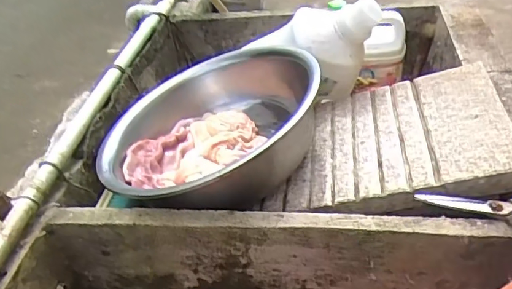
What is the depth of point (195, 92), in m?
0.664
